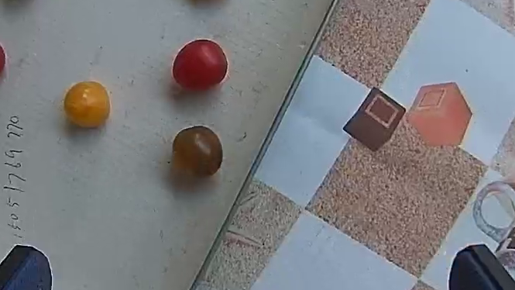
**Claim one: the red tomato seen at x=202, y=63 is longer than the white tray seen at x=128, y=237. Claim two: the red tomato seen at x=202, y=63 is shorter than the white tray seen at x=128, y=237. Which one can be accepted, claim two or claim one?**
Claim two

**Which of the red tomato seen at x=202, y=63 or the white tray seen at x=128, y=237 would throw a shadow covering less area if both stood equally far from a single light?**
The red tomato

